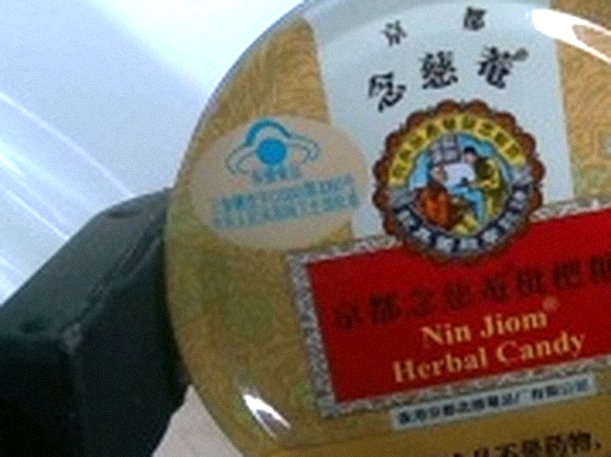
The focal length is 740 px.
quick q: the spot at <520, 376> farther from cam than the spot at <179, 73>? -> no
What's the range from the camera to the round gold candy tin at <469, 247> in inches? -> 3.0 in
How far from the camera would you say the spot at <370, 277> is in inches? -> 3.1 in
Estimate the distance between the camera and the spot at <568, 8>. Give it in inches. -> 2.8 in
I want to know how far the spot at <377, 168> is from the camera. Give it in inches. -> 3.0 in
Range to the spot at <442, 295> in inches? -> 3.1 in
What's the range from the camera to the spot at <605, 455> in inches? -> 3.3 in
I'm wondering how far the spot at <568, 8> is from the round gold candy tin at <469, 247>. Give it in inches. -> 1.0 in
